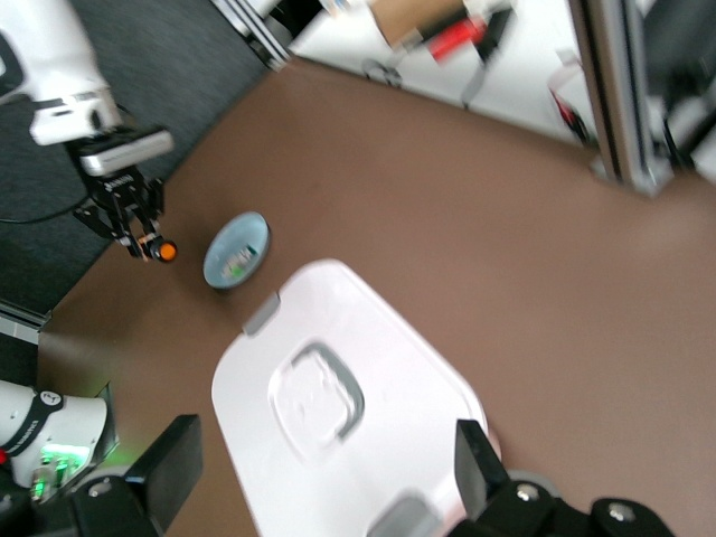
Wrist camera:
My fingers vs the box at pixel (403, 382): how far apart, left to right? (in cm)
5.2 cm to the right
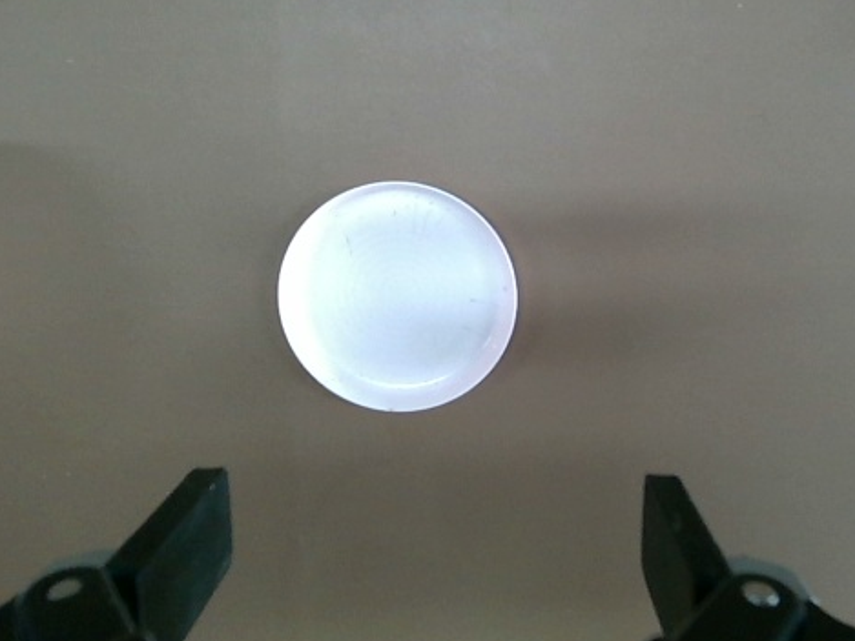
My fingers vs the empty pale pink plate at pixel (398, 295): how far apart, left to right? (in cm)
5.8 cm to the left
